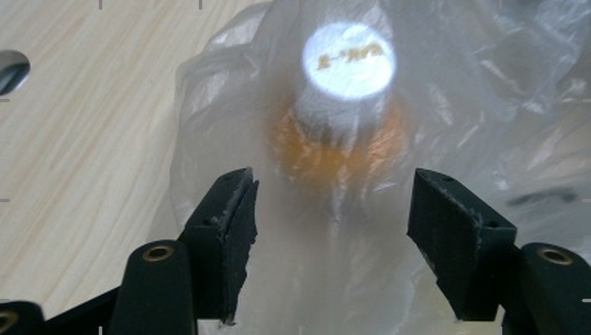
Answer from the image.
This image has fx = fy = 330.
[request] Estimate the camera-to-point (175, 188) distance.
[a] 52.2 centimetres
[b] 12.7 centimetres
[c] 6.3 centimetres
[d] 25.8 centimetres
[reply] [d]
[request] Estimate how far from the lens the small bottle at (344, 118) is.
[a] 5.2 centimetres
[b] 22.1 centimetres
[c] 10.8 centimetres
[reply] [c]
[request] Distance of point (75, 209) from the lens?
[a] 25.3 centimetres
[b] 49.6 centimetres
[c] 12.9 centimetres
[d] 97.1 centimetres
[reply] [a]
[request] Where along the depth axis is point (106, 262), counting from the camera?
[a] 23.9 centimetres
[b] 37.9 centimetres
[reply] [a]
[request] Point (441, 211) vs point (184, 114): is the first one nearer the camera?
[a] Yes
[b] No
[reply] [a]
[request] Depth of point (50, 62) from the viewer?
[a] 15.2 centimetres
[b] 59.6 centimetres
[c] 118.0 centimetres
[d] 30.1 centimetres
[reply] [d]
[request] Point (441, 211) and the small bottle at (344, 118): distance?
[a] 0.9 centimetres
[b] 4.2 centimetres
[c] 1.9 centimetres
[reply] [b]
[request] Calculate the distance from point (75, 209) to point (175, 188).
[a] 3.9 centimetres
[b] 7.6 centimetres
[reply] [b]
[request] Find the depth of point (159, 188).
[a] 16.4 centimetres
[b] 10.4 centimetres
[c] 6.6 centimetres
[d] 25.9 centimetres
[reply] [d]
